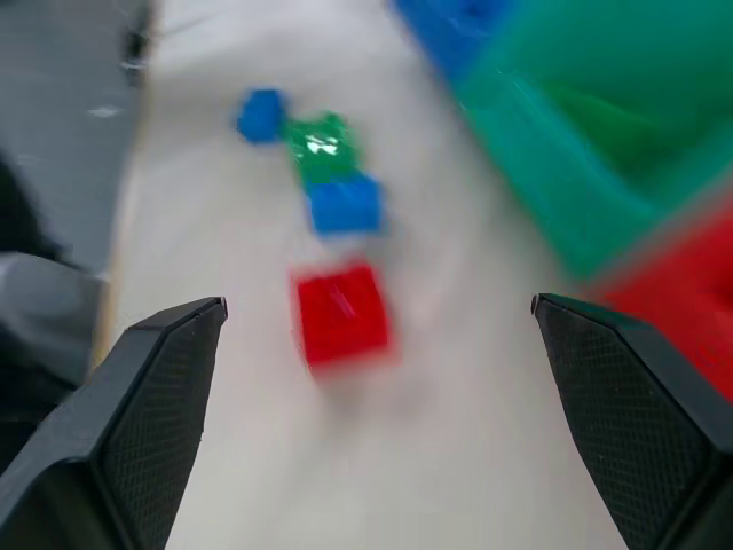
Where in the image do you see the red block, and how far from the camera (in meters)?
[341, 315], 0.157 meters

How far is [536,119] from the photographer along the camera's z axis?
175 millimetres

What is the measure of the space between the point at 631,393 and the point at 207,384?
74mm

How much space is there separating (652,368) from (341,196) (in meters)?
0.14

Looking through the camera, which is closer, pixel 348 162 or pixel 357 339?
pixel 357 339

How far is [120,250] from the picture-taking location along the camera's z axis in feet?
0.70

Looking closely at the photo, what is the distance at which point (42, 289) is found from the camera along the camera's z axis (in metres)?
0.37

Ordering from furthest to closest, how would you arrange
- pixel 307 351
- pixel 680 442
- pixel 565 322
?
pixel 307 351 > pixel 565 322 > pixel 680 442

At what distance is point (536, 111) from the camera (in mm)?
176

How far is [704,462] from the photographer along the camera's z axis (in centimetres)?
5.6

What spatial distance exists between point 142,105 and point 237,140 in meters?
0.08

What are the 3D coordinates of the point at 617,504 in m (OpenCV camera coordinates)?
(0.041, 0.037, 0.071)

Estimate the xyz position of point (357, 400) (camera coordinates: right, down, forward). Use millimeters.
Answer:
(-1, 45, 162)

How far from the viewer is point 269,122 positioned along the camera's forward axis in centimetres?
24.4

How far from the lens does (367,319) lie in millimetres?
155

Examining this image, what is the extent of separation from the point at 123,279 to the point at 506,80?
0.620ft

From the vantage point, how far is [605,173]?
5.95 inches

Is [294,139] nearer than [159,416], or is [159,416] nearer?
[159,416]
